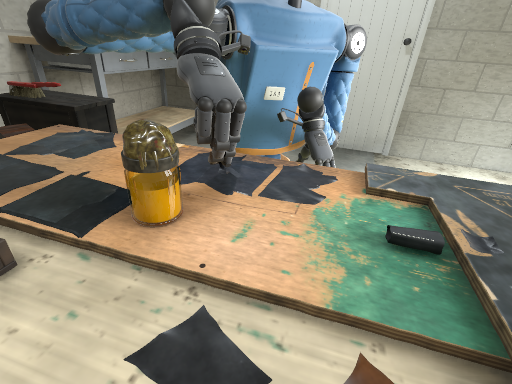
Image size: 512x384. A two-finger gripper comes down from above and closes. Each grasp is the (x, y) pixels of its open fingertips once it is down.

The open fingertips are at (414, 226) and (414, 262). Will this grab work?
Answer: Yes

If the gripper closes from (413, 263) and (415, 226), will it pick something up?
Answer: Yes

